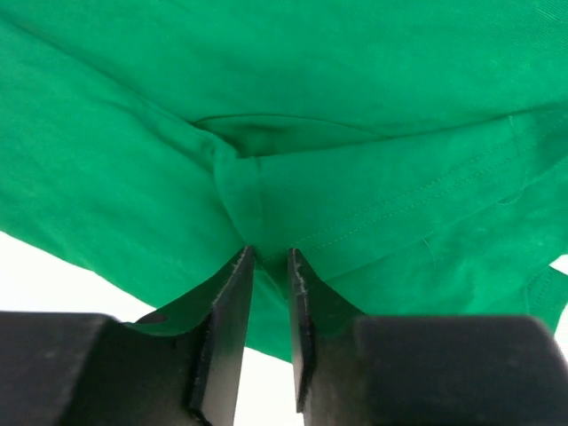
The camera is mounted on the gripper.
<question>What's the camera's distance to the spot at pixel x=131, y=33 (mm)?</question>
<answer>164 millimeters, roughly.</answer>
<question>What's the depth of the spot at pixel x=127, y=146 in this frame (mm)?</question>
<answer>Around 180 millimeters.</answer>
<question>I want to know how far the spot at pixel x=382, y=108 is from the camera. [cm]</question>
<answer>Around 16.8 centimeters.</answer>
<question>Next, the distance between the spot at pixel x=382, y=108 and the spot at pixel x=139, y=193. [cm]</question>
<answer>I'd say 13.2 centimeters.</answer>
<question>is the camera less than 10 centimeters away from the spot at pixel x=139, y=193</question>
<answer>no</answer>
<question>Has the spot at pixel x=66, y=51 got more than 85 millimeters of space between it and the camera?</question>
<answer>yes</answer>
